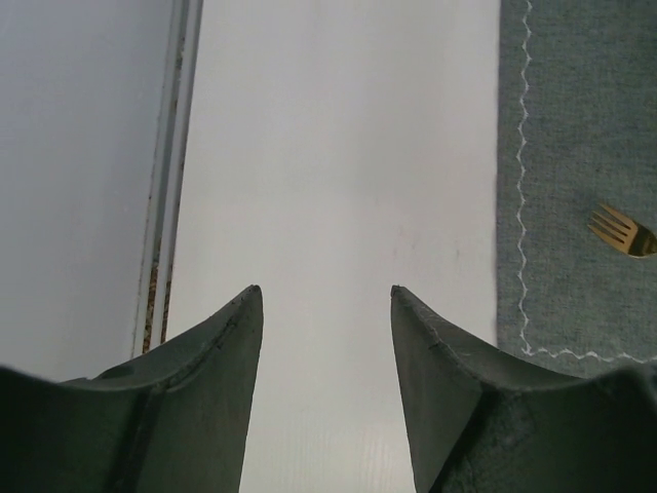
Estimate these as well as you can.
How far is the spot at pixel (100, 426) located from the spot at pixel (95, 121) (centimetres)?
approximately 39 cm
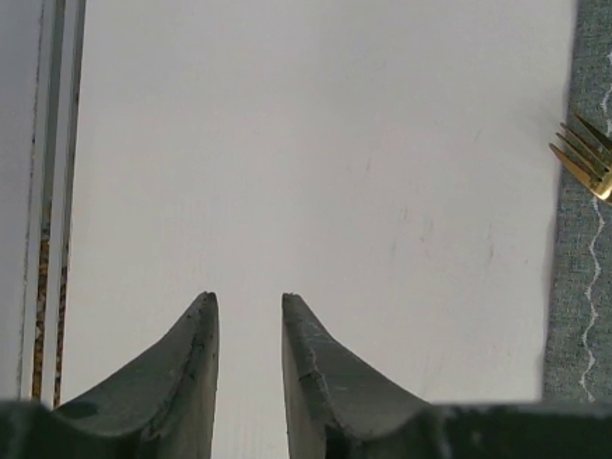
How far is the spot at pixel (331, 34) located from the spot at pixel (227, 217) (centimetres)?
approximately 12 cm
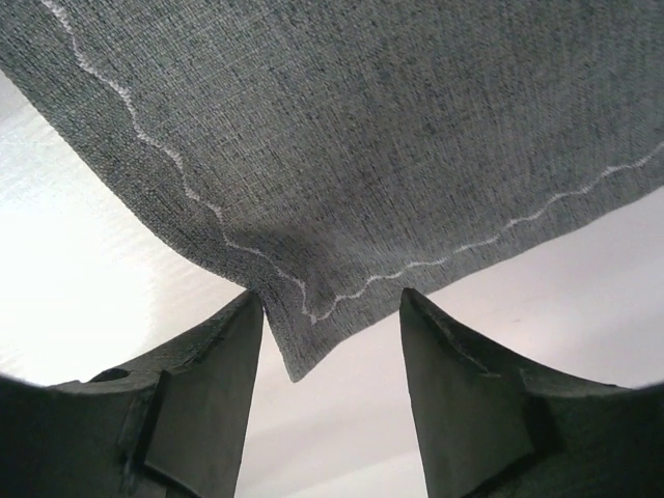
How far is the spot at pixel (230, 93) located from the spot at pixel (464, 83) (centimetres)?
approximately 8 cm
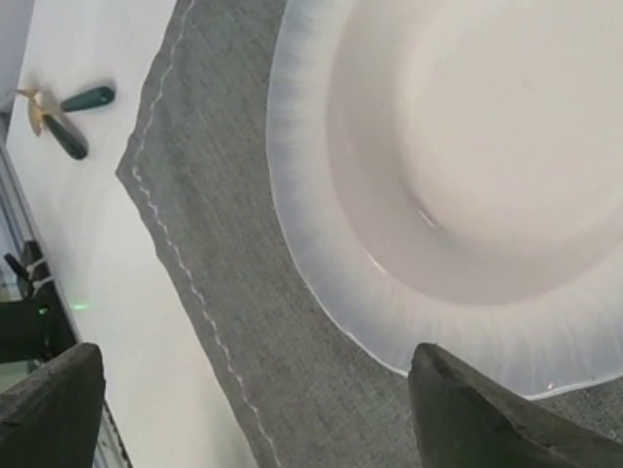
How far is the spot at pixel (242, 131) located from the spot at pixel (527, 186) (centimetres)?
approximately 19 cm
